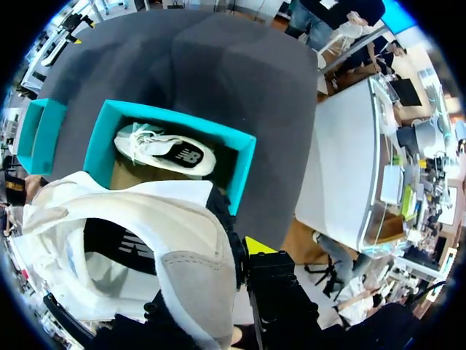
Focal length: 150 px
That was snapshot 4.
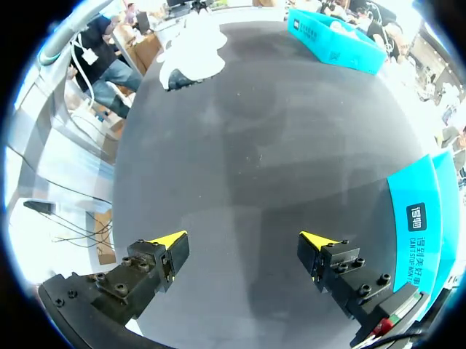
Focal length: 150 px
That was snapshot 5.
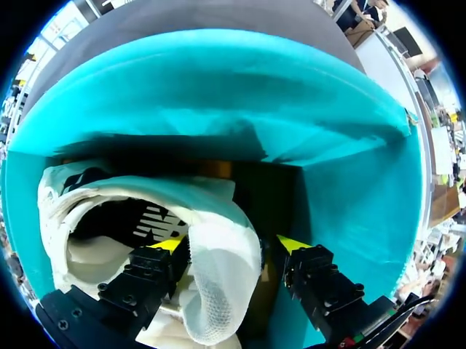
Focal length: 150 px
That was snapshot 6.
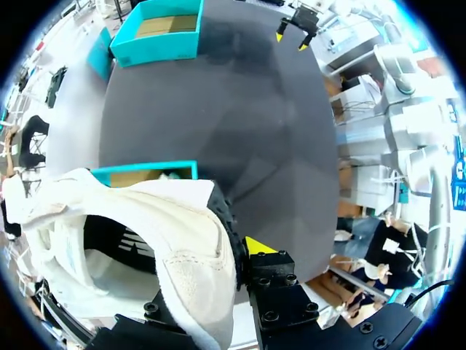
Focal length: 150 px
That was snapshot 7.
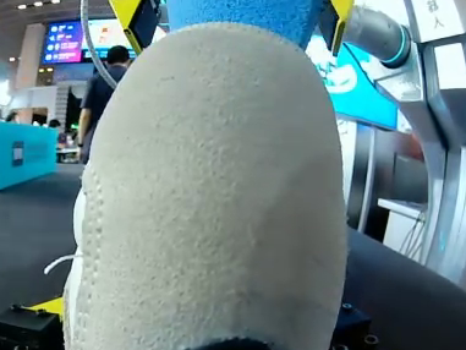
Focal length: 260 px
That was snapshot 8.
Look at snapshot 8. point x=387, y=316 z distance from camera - 15.5 centimeters
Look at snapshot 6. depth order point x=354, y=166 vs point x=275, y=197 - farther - Point x=275, y=197
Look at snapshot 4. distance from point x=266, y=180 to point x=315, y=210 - 74.4 centimeters
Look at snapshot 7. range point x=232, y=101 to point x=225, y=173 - 24.2 centimeters
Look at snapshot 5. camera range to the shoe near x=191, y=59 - 15.9 centimeters
